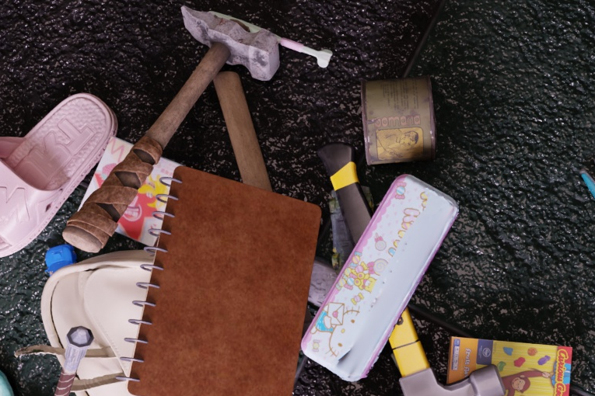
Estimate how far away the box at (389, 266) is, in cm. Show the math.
Edge pixels: (432, 186), (329, 370)
Actual size across the view ≈ 21.4 cm
Apparent size = √((432 − 329)² + (370 − 186)²) = 211 px
Focal length ≈ 710 px
Distance = focal length × actual size / apparent size = 710 × 21.4 / 211 = 72.0 cm
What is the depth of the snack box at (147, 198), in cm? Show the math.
Edge pixels: (162, 157), (127, 237)
Actual size across the view ≈ 9.6 cm
Apparent size = √((162 − 127)² + (237 − 157)²) = 87 px
Distance = focal length × actual size / apparent size = 710 × 9.6 / 87 = 78.3 cm
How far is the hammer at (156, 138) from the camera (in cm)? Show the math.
Edge pixels: (220, 17), (93, 252)
Actual size across the view ≈ 27.8 cm
Apparent size = √((220 − 93)² + (252 − 17)²) = 267 px
Distance = focal length × actual size / apparent size = 710 × 27.8 / 267 = 73.9 cm
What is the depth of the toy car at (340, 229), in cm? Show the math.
Edge pixels: (334, 191), (338, 272)
Actual size across the view ≈ 9.0 cm
Apparent size = √((338 − 334)² + (272 − 191)²) = 81 px
Distance = focal length × actual size / apparent size = 710 × 9.0 / 81 = 78.9 cm
